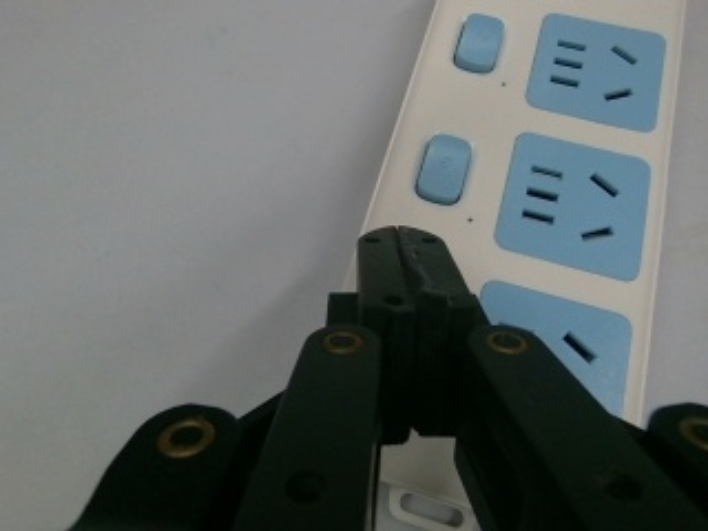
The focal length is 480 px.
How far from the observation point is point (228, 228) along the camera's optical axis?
0.151m

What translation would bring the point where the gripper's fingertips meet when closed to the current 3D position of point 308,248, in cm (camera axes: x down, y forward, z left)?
(-1.3, 3.4, 2.6)

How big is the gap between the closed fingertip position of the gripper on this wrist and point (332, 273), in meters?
0.037

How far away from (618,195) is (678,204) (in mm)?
49

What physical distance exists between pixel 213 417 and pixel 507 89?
11.1 cm

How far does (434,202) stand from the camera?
118 millimetres

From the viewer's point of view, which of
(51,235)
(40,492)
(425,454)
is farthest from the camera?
(51,235)

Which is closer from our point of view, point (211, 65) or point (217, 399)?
point (217, 399)

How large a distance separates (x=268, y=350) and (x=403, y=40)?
0.119 meters

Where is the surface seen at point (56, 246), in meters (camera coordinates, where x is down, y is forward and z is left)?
(-0.006, 0.151, 0.093)

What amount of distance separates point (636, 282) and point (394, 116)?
0.302 feet

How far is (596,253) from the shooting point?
0.367 feet

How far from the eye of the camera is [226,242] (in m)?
0.149

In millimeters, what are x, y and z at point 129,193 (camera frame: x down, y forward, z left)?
(-23, 156, 73)

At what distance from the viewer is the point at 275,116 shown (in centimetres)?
16.4

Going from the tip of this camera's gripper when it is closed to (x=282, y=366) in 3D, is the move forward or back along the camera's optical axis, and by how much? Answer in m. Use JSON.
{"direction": "forward", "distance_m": 0.023}

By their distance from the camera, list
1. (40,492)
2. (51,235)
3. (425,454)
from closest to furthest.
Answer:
(425,454)
(40,492)
(51,235)

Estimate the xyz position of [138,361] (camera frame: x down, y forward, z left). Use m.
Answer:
(0.028, 0.138, 0.062)

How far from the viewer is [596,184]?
4.63 inches

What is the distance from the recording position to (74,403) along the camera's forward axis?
0.135 metres

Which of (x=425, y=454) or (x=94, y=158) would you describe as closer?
(x=425, y=454)

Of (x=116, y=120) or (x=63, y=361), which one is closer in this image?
(x=63, y=361)

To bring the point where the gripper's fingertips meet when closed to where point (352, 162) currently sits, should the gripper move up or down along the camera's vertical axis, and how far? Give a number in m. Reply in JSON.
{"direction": "up", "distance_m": 0.041}

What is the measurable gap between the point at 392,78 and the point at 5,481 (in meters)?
0.167

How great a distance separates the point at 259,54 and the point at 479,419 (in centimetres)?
15.1

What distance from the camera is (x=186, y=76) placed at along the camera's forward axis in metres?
0.171

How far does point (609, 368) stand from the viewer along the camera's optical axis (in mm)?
103
